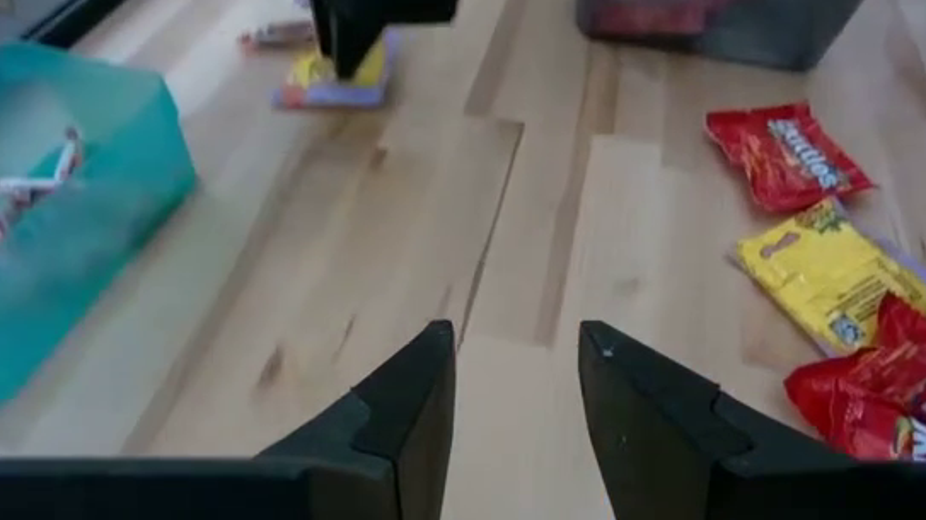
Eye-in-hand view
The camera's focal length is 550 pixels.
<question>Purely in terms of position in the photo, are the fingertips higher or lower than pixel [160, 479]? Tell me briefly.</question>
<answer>The fingertips are higher in the photo.</answer>
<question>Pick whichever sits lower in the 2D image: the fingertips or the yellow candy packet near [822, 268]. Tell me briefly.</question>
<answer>In the 2D image, the fingertips appear lower than the yellow candy packet near [822, 268].</answer>
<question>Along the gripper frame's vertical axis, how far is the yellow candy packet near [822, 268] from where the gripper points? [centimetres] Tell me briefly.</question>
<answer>Move 4.7 cm down.</answer>
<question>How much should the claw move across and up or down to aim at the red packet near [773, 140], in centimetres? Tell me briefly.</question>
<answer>17.5 cm right and 0.2 cm up.</answer>
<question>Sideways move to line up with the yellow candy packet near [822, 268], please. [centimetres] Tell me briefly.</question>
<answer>My estimate is 16.4 cm right.</answer>
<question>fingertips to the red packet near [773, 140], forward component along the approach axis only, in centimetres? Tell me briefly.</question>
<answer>Close to 24.1 cm.</answer>
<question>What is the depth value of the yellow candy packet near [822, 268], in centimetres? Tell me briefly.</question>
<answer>About 27.0 cm.</answer>
